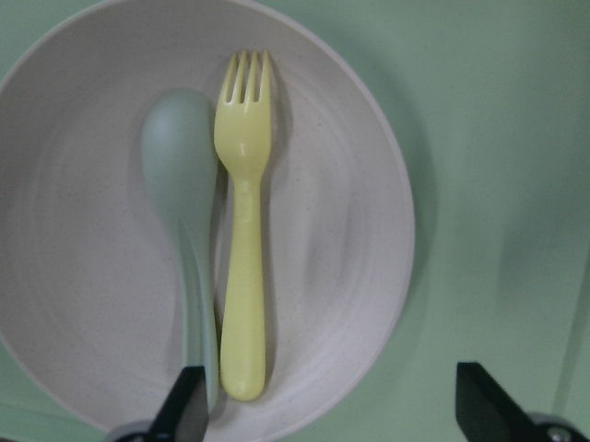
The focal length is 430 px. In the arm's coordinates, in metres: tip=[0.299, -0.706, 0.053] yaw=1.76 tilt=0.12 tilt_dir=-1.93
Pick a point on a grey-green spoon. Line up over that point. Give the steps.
Grey-green spoon: at (179, 158)
Where the gripper would land: (331, 343)
Gap right in the image ≈ -0.066 m
Gap up in the image ≈ 0.086 m
Image right, in the arm's axes = (cos(yaw), sin(yaw)) = (cos(1.76), sin(1.76)) = (-0.188, 0.982)
Image up, in the arm's axes = (-sin(yaw), cos(yaw)) = (-0.982, -0.188)
Move = gap right × image right + gap up × image up = -0.066 × (-0.188, 0.982) + 0.086 × (-0.982, -0.188) = (-0.072, -0.081) m
New position = tip + move = (0.299, -0.706) + (-0.072, -0.081) = (0.227, -0.787) m
Distance to move = √((-0.072)² + (-0.081)²) = 0.108 m
Lined up already (within 0.02 m)? 0.108 ≥ 0.02, so no
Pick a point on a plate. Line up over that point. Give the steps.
Plate: at (90, 315)
Where the gripper would land: (331, 343)
Gap right in the image ≈ -0.121 m
Gap up in the image ≈ 0.011 m
Image right, in the arm's axes = (cos(yaw), sin(yaw)) = (cos(1.76), sin(1.76)) = (-0.188, 0.982)
Image up, in the arm's axes = (-sin(yaw), cos(yaw)) = (-0.982, -0.188)
Move = gap right × image right + gap up × image up = -0.121 × (-0.188, 0.982) + 0.011 × (-0.982, -0.188) = (0.012, -0.121) m
New position = tip + move = (0.299, -0.706) + (0.012, -0.121) = (0.311, -0.827) m
Distance to move = √(0.012² + (-0.121)²) = 0.122 m
Lined up already (within 0.02 m)? 0.122 ≥ 0.02, so no
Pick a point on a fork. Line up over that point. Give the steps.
Fork: at (242, 131)
Where the gripper would land: (331, 343)
Gap right in the image ≈ -0.036 m
Gap up in the image ≈ 0.096 m
Image right, in the arm's axes = (cos(yaw), sin(yaw)) = (cos(1.76), sin(1.76)) = (-0.188, 0.982)
Image up, in the arm's axes = (-sin(yaw), cos(yaw)) = (-0.982, -0.188)
Move = gap right × image right + gap up × image up = -0.036 × (-0.188, 0.982) + 0.096 × (-0.982, -0.188) = (-0.088, -0.053) m
New position = tip + move = (0.299, -0.706) + (-0.088, -0.053) = (0.211, -0.759) m
Distance to move = √((-0.088)² + (-0.053)²) = 0.103 m
Lined up already (within 0.02 m)? 0.103 ≥ 0.02, so no
